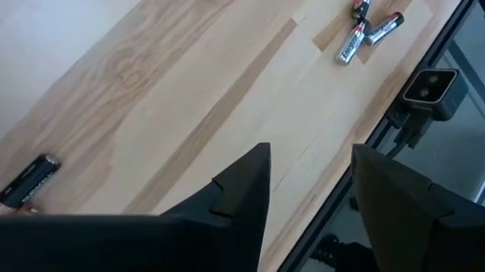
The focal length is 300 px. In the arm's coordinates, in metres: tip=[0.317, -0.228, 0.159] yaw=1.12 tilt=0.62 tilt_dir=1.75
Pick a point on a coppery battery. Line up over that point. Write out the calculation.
Coppery battery: pixel (348, 49)
Going straight down, the gripper lands at: (201, 132)
Error right in the picture ≈ 0.130 m
Error up in the picture ≈ 0.074 m
Picture right, in the arm's axes = (cos(yaw), sin(yaw)) = (cos(1.12), sin(1.12)) = (0.436, 0.900)
Picture up, in the arm's axes = (-sin(yaw), cos(yaw)) = (-0.900, 0.436)
Move = error right × picture right + error up × picture up = 0.130 × (0.436, 0.900) + 0.074 × (-0.900, 0.436) = (-0.010, 0.149) m
Goal = tip + move = (0.317, -0.228) + (-0.010, 0.149) = (0.307, -0.079) m
Length of the move = √((-0.010)² + 0.149²) = 0.149 m
Lined up already (within 0.02 m)? 0.149 ≥ 0.02, so no
